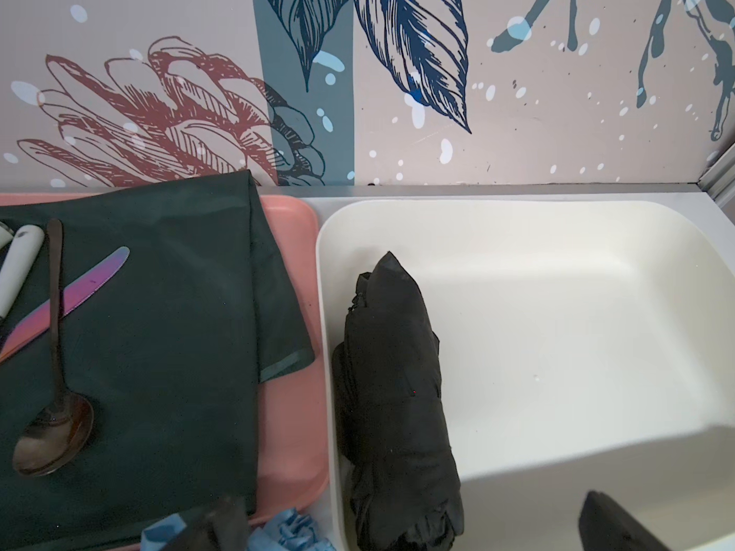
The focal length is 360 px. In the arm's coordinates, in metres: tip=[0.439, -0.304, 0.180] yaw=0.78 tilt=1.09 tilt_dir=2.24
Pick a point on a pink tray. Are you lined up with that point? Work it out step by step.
Pink tray: pixel (291, 219)
Where the gripper would land if lowered straight down: (373, 538)
Offset right in the image ≈ -0.093 m
Offset up in the image ≈ 0.260 m
Image right, in the arm's axes = (cos(yaw), sin(yaw)) = (cos(0.78), sin(0.78)) = (0.711, 0.703)
Image up, in the arm's axes = (-sin(yaw), cos(yaw)) = (-0.703, 0.711)
Move = offset right × image right + offset up × image up = -0.093 × (0.711, 0.703) + 0.260 × (-0.703, 0.711) = (-0.249, 0.119) m
New position = tip + move = (0.439, -0.304) + (-0.249, 0.119) = (0.190, -0.185) m
Distance to move = √((-0.249)² + 0.119²) = 0.276 m
Lined up (within 0.02 m)? 0.276 ≥ 0.02, so no
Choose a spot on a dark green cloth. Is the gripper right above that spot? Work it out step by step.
Dark green cloth: pixel (161, 328)
Where the gripper would land if lowered straight down: (373, 538)
Offset right in the image ≈ -0.163 m
Offset up in the image ≈ 0.129 m
Image right, in the arm's axes = (cos(yaw), sin(yaw)) = (cos(0.78), sin(0.78)) = (0.711, 0.703)
Image up, in the arm's axes = (-sin(yaw), cos(yaw)) = (-0.703, 0.711)
Move = offset right × image right + offset up × image up = -0.163 × (0.711, 0.703) + 0.129 × (-0.703, 0.711) = (-0.207, -0.023) m
New position = tip + move = (0.439, -0.304) + (-0.207, -0.023) = (0.232, -0.327) m
Distance to move = √((-0.207)² + (-0.023)²) = 0.208 m
Lined up (within 0.02 m)? 0.208 ≥ 0.02, so no
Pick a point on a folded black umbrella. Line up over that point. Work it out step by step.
Folded black umbrella: pixel (395, 404)
Where the gripper would land if lowered straight down: (373, 538)
Offset right in the image ≈ 0.008 m
Offset up in the image ≈ 0.065 m
Image right, in the arm's axes = (cos(yaw), sin(yaw)) = (cos(0.78), sin(0.78)) = (0.711, 0.703)
Image up, in the arm's axes = (-sin(yaw), cos(yaw)) = (-0.703, 0.711)
Move = offset right × image right + offset up × image up = 0.008 × (0.711, 0.703) + 0.065 × (-0.703, 0.711) = (-0.040, 0.052) m
New position = tip + move = (0.439, -0.304) + (-0.040, 0.052) = (0.399, -0.252) m
Distance to move = √((-0.040)² + 0.052²) = 0.066 m
Lined up already (within 0.02 m)? 0.066 ≥ 0.02, so no
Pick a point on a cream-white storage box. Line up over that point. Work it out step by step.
Cream-white storage box: pixel (516, 206)
Where the gripper would land if lowered straight down: (373, 538)
Offset right in the image ≈ 0.111 m
Offset up in the image ≈ 0.237 m
Image right, in the arm's axes = (cos(yaw), sin(yaw)) = (cos(0.78), sin(0.78)) = (0.711, 0.703)
Image up, in the arm's axes = (-sin(yaw), cos(yaw)) = (-0.703, 0.711)
Move = offset right × image right + offset up × image up = 0.111 × (0.711, 0.703) + 0.237 × (-0.703, 0.711) = (-0.088, 0.247) m
New position = tip + move = (0.439, -0.304) + (-0.088, 0.247) = (0.351, -0.057) m
Distance to move = √((-0.088)² + 0.247²) = 0.262 m
Lined up already (within 0.02 m)? 0.262 ≥ 0.02, so no
